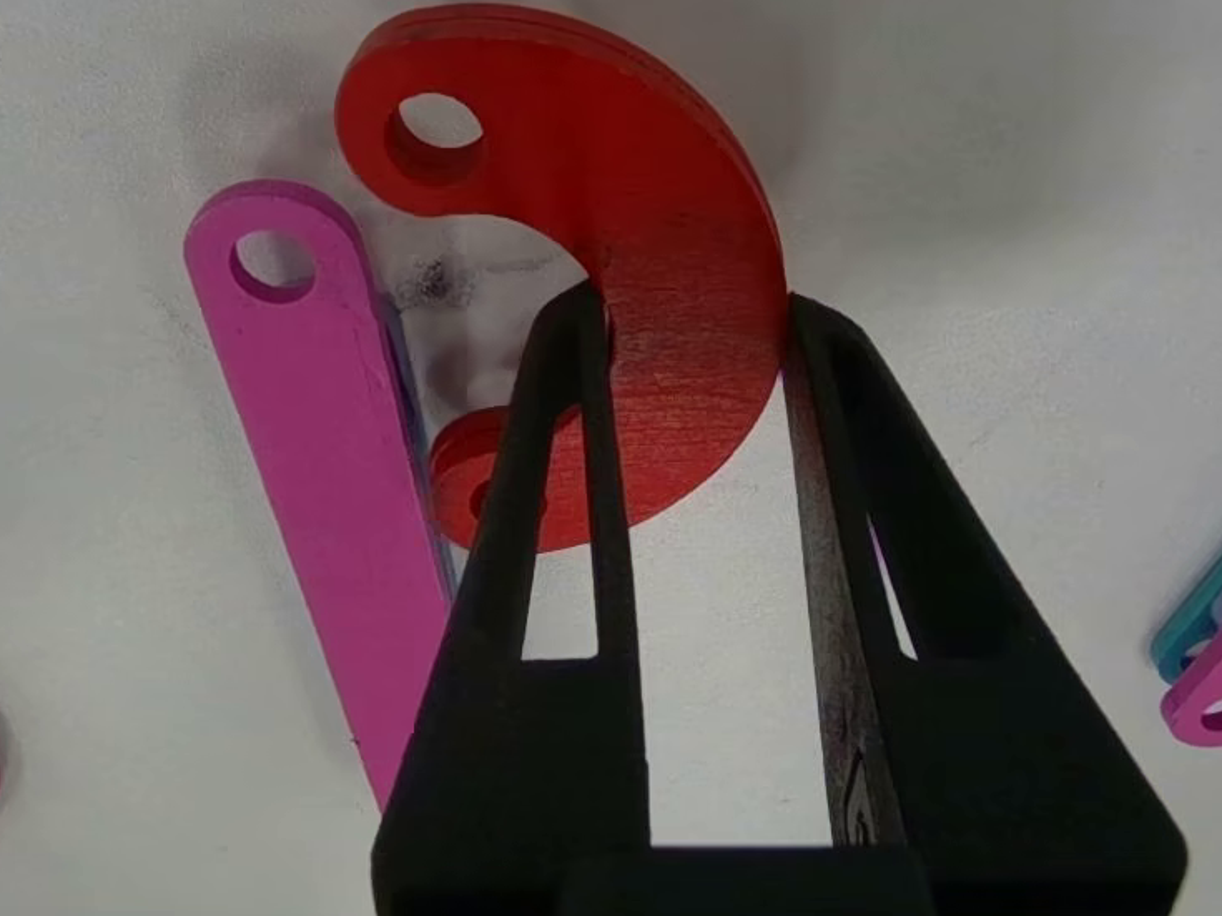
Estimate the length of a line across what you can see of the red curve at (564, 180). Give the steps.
Physical size ~ 5.9 cm
Edge pixels: (430, 9), (754, 421)
Size in the image = sqrt((754 - 430)**2 + (421 - 9)**2) = 524 px
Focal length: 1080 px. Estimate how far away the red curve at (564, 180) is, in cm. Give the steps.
Distance = focal length * physical size / size in the image = 1080 * 5.9 / 524 = 12.2 cm
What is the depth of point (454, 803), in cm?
7.0
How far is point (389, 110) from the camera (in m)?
0.12
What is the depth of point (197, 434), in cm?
14.9
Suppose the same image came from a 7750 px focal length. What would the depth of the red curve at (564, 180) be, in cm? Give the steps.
Distance = focal length * physical size / size in the image = 7750 * 5.9 / 524 = 87.3 cm
